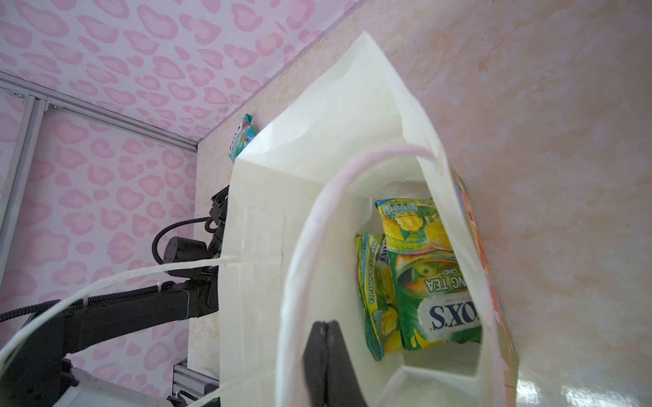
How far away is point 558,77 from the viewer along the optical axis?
262mm

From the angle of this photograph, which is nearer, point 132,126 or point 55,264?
point 55,264

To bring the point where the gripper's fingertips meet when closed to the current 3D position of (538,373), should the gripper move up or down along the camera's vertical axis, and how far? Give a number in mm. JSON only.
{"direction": "down", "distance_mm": 117}

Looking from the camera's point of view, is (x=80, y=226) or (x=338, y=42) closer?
(x=338, y=42)

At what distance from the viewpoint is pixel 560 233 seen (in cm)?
24.4

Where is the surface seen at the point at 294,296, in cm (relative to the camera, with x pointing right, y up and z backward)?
(-1.3, -3.8, -9.9)

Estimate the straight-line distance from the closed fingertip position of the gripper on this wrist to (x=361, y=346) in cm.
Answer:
19.9

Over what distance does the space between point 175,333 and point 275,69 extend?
0.843 m

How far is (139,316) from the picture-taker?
38.3 cm

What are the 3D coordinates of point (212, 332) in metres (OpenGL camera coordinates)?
(-0.309, -0.334, -0.631)

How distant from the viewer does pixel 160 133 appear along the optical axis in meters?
0.822

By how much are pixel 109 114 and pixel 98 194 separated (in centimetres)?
24.3

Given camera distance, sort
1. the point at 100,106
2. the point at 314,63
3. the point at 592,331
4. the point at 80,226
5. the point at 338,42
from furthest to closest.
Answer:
the point at 100,106 > the point at 80,226 > the point at 314,63 > the point at 338,42 > the point at 592,331

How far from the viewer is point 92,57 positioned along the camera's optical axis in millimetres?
553

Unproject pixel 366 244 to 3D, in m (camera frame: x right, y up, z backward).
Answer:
(0.054, -0.048, -0.285)

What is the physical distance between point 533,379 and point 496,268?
0.354 feet

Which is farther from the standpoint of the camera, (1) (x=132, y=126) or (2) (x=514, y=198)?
(1) (x=132, y=126)

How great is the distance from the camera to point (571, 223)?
0.787ft

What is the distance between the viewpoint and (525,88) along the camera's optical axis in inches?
11.01

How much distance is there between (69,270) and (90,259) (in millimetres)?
45

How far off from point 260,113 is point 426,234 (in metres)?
0.551

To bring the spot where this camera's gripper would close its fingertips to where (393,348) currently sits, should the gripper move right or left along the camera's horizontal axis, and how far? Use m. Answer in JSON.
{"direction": "right", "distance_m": 0.083}

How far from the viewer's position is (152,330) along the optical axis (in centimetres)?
71.2

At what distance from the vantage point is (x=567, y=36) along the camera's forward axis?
0.262 m

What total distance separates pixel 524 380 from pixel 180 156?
1069mm

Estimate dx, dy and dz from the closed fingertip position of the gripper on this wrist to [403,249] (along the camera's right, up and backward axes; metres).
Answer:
(0.087, 0.004, -0.152)

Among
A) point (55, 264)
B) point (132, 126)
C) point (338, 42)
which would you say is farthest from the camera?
point (132, 126)
